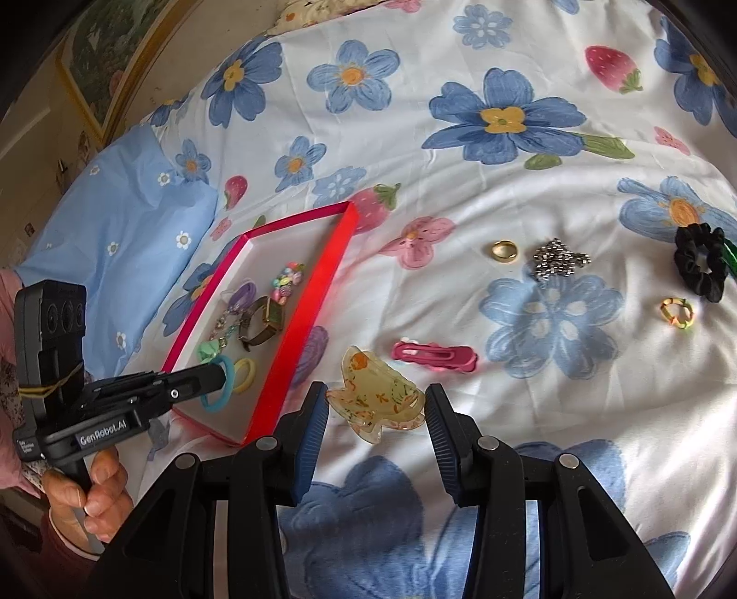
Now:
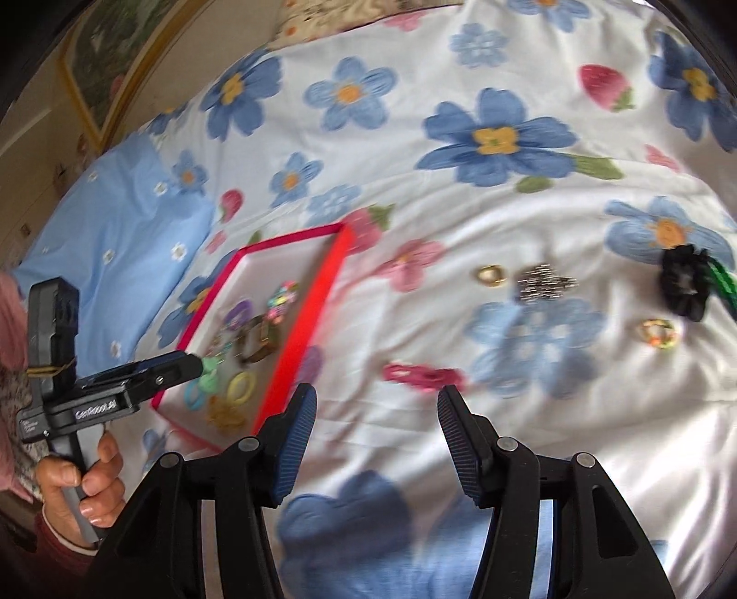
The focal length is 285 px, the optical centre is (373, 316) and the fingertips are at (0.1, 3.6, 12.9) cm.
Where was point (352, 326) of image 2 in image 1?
[359, 305]
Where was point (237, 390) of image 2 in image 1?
[239, 375]
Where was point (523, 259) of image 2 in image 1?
[535, 235]
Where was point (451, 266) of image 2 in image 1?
[460, 243]
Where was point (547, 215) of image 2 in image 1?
[558, 191]
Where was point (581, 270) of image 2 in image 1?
[595, 246]
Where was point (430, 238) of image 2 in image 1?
[438, 215]
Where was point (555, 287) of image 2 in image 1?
[569, 263]
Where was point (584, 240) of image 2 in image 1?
[597, 217]
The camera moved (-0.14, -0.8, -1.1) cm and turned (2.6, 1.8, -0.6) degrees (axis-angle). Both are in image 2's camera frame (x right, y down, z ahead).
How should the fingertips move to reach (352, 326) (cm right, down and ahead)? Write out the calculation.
In image 1: (359, 305)
Lens distortion: small
With the camera's turn undone = (359, 305) rotated by (-2.6, -1.8, 0.6) degrees = (350, 318)
Parallax in y = 318 - 326 = -8 px, too small to triangulate
Depth: about 26.4 cm
Right of the camera = (x - centre x) * depth / focal length = (352 - 373) * 26.4 / 285 = -1.9 cm
Down from the camera = (y - centre y) * depth / focal length = (326 - 316) * 26.4 / 285 = 0.9 cm
From the fingertips = (right, down, depth) - fingertips = (-1.9, 0.9, 26.4) - (0.1, 3.6, 12.9) = (-2.0, -2.7, 13.5) cm
Is that point where the fingertips would close? no
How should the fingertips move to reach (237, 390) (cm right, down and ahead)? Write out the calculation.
In image 1: (239, 375)
Lens distortion: too large to triangulate
Depth: about 26.4 cm
Right of the camera: about -14.1 cm
Down from the camera: about 7.7 cm
From the fingertips = (right, down, depth) - fingertips = (-14.1, 7.7, 26.4) - (0.1, 3.6, 12.9) = (-14.2, 4.1, 13.5) cm
Is that point where the fingertips would close? no
